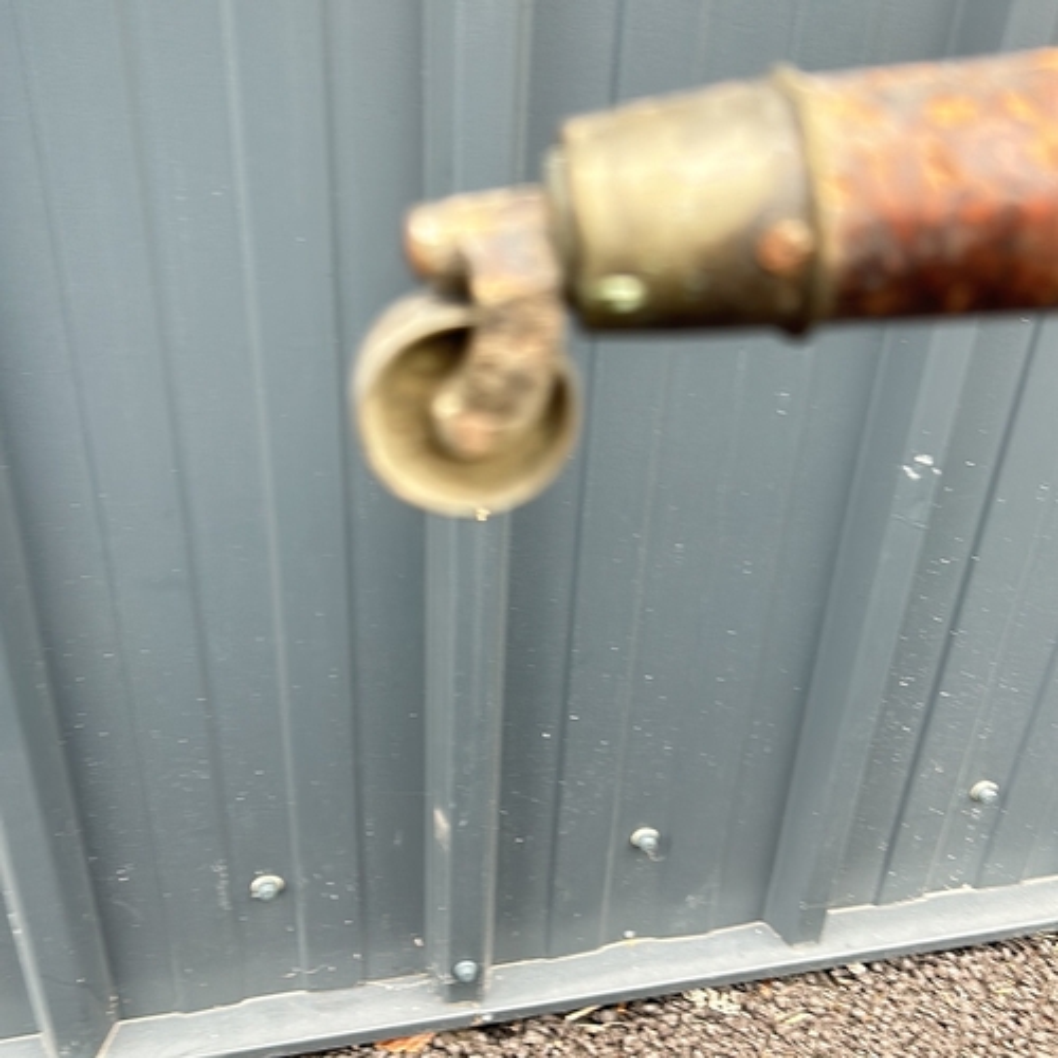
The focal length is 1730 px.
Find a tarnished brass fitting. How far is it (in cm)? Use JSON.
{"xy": [472, 362], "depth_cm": 24.2}
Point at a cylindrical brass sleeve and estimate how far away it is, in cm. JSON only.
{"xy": [686, 210], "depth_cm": 22.9}
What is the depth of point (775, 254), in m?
0.229
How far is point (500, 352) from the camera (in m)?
0.239
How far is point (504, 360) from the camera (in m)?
0.240
